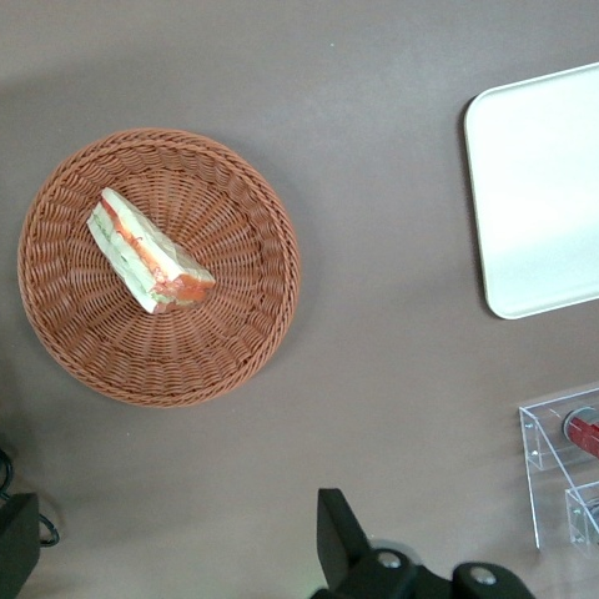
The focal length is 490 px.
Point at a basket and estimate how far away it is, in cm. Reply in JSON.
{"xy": [180, 356], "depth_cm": 56.5}
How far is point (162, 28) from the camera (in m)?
0.50
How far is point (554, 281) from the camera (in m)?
0.58
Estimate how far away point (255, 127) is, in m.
0.53
